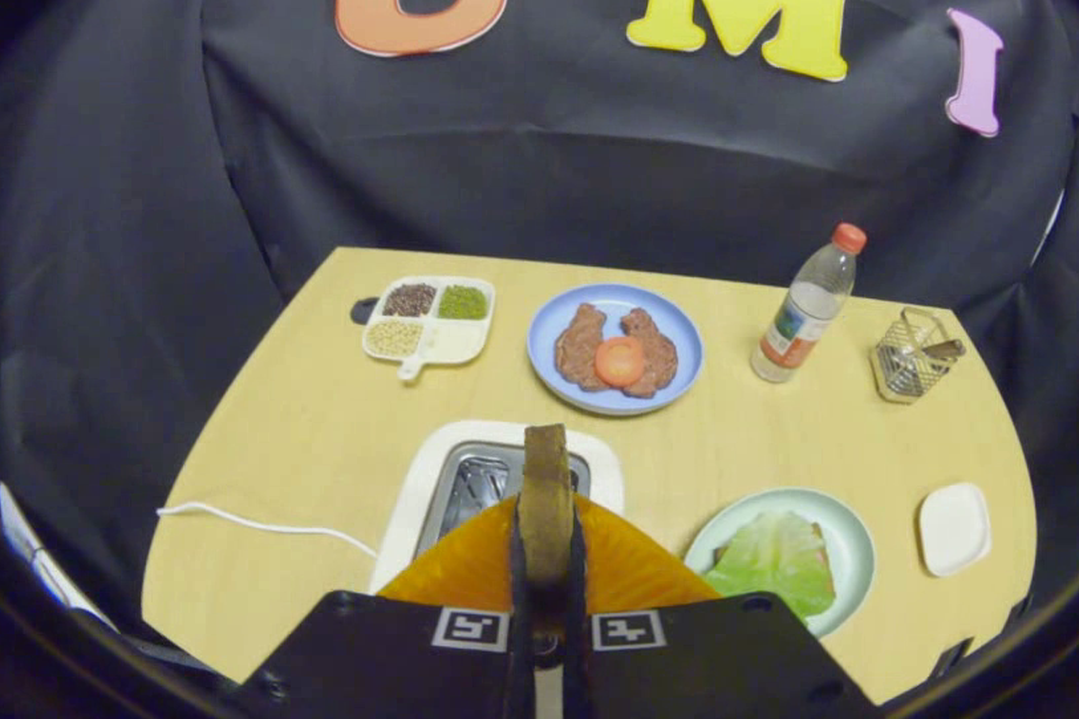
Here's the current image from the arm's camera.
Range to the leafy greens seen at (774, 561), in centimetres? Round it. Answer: 27 cm
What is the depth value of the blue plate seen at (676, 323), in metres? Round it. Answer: 0.53 m
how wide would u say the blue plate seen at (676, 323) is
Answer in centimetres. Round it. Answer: 21 cm
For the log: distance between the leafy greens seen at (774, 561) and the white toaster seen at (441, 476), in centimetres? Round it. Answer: 29 cm
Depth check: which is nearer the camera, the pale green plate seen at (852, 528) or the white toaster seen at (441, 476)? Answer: the white toaster
